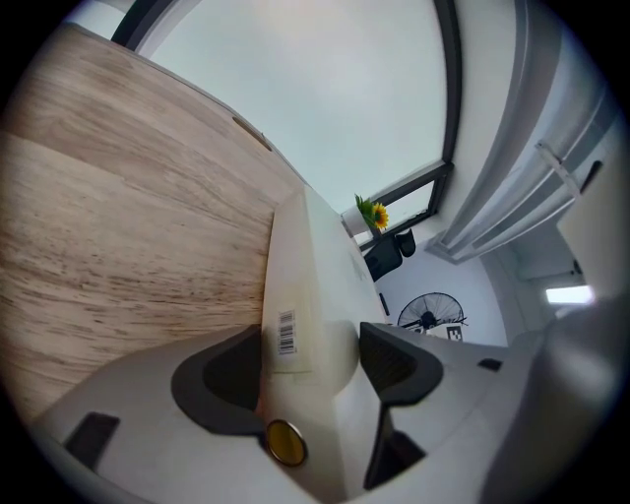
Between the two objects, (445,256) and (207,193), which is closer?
(207,193)

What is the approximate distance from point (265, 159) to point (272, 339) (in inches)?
12.49

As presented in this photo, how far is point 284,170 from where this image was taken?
13.67 inches

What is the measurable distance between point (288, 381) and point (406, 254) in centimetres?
166.9

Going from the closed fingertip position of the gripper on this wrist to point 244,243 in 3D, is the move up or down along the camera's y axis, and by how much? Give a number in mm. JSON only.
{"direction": "up", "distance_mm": 61}

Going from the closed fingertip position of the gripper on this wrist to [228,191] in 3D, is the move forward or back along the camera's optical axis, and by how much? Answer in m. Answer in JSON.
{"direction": "forward", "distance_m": 0.037}

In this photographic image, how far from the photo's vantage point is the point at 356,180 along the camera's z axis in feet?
3.35

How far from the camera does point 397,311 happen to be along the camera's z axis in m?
2.56

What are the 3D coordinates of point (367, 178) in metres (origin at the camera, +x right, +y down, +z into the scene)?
(0.403, -0.556, 1.029)

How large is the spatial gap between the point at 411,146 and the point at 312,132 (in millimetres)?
738

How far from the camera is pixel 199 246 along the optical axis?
0.10m

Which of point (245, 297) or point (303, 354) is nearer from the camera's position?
point (303, 354)

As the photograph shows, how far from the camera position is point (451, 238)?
2.01 meters

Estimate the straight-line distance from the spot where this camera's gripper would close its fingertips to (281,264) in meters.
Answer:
0.06

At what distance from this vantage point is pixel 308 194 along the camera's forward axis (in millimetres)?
146

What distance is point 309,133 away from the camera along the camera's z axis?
2.050 feet

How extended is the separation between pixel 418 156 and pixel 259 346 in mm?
1426

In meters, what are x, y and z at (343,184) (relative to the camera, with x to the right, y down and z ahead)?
(0.208, -0.492, 1.024)

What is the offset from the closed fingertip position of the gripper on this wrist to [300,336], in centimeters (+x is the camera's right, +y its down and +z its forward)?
(-1.5, -0.8, -3.6)

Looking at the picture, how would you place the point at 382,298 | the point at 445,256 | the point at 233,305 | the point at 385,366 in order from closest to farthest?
the point at 385,366, the point at 233,305, the point at 382,298, the point at 445,256

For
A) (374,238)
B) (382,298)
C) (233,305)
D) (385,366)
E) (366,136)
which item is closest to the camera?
(385,366)

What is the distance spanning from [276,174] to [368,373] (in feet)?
1.09

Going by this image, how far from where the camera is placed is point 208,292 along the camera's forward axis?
0.09m

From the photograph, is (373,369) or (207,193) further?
(207,193)

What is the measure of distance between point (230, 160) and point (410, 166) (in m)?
1.35

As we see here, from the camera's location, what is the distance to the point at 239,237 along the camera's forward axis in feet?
0.44

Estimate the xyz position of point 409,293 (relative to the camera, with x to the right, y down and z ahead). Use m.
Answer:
(1.815, 0.812, 2.527)
